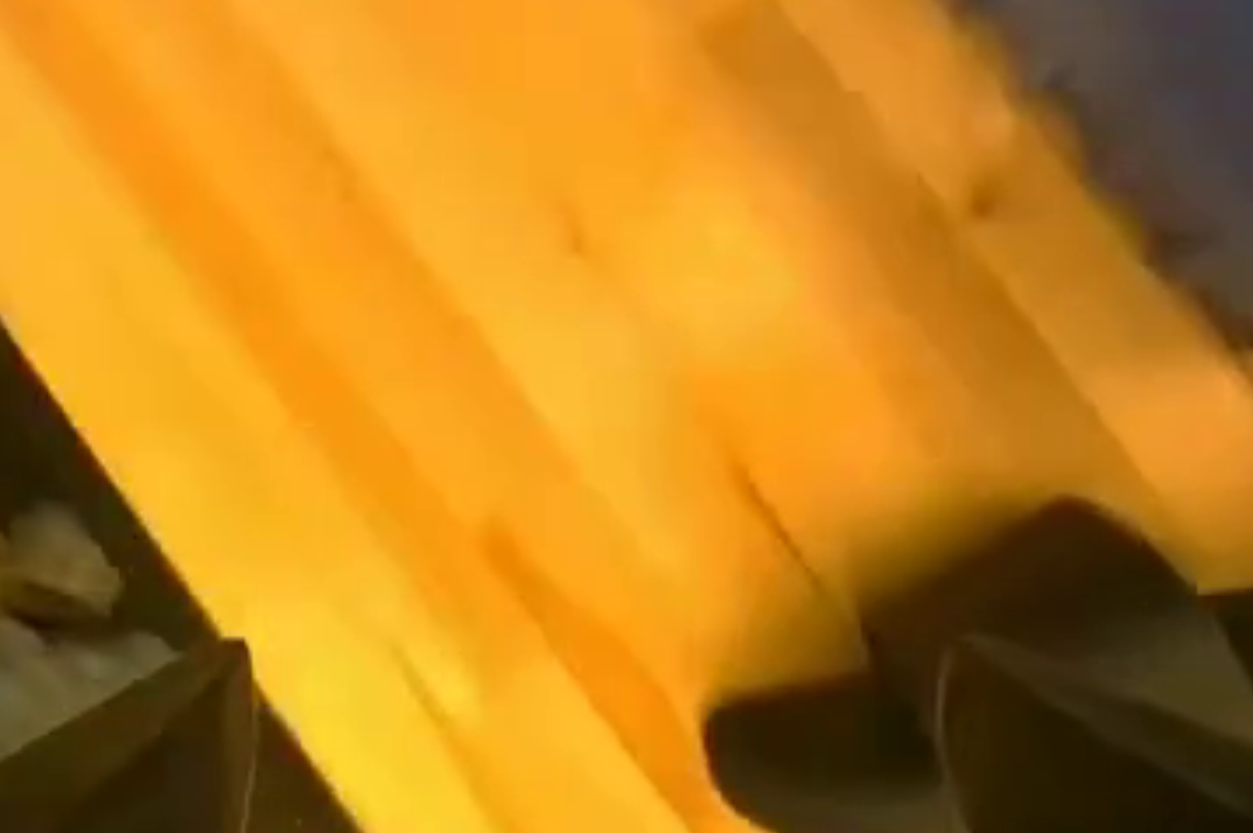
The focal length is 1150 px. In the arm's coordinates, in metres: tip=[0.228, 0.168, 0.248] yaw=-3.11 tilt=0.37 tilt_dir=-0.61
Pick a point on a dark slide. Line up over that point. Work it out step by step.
Dark slide: pixel (1079, 596)
Going straight down, the gripper lands at: (803, 440)
Gap right in the picture ≈ 0.069 m
Gap up in the picture ≈ -0.030 m
Picture right, in the arm's axes = (cos(yaw), sin(yaw)) = (cos(-3.11), sin(-3.11)) = (-1.000, -0.032)
Picture up, in the arm's axes = (-sin(yaw), cos(yaw)) = (0.032, -1.000)
Move = gap right · picture right + gap up · picture up = 0.069 · (-1.000, -0.032) + (-0.030) · (0.032, -1.000) = (-0.070, 0.028) m
Goal = tip + move = (0.228, 0.168) + (-0.070, 0.028) = (0.158, 0.196) m
Length of the move = √((-0.070)² + 0.028²) = 0.075 m
Lined up already (within 0.02 m)? 0.075 ≥ 0.02, so no
